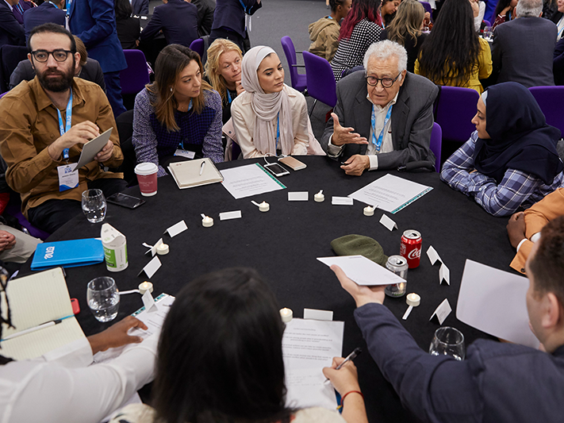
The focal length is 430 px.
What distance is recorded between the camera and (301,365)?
1.25 metres

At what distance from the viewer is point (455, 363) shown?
1.01 metres

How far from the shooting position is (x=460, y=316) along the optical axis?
4.44 feet

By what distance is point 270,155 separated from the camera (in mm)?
2705

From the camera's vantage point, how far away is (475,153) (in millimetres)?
2278

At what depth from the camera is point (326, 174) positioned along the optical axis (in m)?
2.37

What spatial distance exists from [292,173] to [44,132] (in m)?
1.43

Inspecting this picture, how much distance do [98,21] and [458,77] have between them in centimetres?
341

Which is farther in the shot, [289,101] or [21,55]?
[21,55]

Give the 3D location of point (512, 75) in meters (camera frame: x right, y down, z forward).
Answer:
(2.23, -1.31, 4.15)

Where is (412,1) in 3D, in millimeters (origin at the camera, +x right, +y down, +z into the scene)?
(1309, -2101, 4307)

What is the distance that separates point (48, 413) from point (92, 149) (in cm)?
157

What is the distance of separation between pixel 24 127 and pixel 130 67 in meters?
2.55

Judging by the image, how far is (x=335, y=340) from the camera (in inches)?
52.3

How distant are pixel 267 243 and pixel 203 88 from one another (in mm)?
1617

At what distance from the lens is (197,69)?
2.78 metres

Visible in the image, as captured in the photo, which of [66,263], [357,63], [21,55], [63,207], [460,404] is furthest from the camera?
[357,63]

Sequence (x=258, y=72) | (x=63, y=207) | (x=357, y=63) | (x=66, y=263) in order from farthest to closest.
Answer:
1. (x=357, y=63)
2. (x=258, y=72)
3. (x=63, y=207)
4. (x=66, y=263)

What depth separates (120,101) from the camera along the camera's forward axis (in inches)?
177

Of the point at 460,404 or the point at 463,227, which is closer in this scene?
the point at 460,404

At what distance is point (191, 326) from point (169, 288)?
752 millimetres

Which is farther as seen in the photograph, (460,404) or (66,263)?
(66,263)

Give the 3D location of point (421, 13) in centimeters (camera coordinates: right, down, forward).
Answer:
(140, -197, 431)
